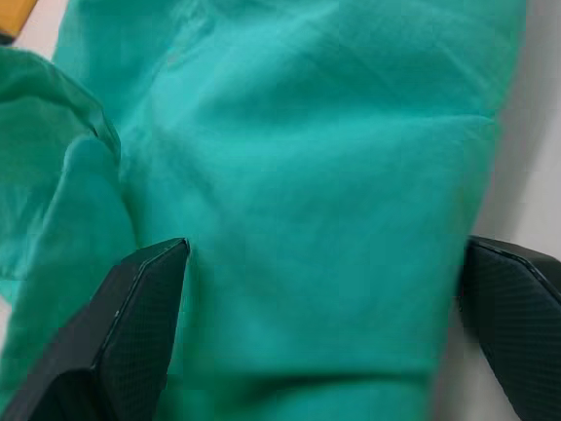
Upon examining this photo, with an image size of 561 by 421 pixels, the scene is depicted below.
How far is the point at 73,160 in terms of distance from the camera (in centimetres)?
10.5

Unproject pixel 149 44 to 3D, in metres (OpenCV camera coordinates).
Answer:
(-0.057, -0.073, 0.167)

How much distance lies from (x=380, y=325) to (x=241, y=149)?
55 mm

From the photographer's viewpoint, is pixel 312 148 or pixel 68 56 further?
pixel 68 56

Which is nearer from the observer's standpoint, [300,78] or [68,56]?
[300,78]

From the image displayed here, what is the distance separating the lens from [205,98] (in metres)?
0.114

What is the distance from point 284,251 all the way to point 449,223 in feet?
0.117

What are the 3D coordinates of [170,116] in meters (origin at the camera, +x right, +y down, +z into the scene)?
(-0.036, -0.031, 0.125)

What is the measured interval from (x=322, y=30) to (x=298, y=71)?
11 millimetres

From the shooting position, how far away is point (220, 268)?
0.095m

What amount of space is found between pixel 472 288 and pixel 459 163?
0.027 m

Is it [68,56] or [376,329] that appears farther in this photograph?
[68,56]

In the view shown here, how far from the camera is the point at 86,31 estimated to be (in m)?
0.168

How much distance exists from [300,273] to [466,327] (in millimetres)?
38

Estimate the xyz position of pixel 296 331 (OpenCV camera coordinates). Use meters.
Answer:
(0.003, 0.026, 0.081)

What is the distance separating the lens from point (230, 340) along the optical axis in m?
0.089

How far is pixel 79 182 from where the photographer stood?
104 mm

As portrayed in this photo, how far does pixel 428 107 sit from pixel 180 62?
0.315ft

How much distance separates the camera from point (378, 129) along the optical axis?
0.087 meters

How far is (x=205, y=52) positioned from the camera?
133 millimetres

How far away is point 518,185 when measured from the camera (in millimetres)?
98
